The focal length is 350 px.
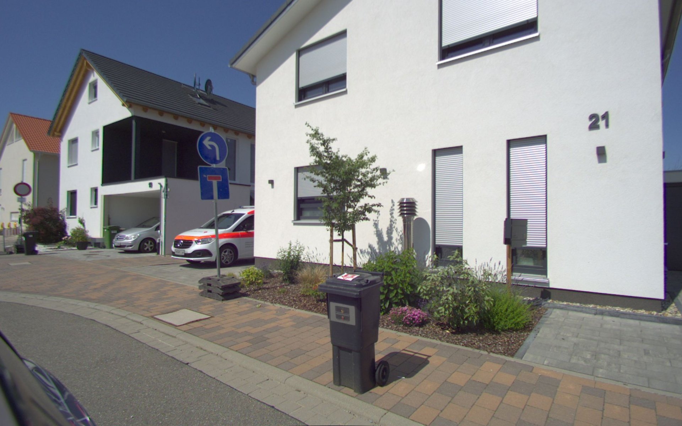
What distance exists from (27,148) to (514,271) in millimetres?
30072

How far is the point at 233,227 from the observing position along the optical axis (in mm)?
12486

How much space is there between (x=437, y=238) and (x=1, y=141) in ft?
118

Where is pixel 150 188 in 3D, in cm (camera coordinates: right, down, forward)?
(-760, -94, 1455)

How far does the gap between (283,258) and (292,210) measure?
184cm

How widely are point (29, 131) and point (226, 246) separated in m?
25.6

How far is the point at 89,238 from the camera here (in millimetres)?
18006

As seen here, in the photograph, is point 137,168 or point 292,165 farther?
point 137,168

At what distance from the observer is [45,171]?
2460 centimetres

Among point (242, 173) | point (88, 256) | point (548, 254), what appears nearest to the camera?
point (548, 254)

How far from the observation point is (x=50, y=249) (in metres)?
17.4

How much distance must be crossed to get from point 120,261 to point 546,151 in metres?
12.6

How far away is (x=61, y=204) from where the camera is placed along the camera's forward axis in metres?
20.7

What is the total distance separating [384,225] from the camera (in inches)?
292

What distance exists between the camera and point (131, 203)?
18599 mm

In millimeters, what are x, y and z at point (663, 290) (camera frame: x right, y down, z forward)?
(4344, 1016, 4692)

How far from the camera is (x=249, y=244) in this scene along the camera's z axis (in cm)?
1087

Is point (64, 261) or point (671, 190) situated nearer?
point (671, 190)

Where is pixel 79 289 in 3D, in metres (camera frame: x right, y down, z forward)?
(-5.21, 1.54, 7.19)

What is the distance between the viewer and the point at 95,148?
18.4 m

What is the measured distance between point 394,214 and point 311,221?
232 centimetres

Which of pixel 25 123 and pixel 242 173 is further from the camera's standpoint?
pixel 25 123

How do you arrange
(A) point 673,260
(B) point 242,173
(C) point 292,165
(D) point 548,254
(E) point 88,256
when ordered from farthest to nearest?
(B) point 242,173, (E) point 88,256, (C) point 292,165, (D) point 548,254, (A) point 673,260
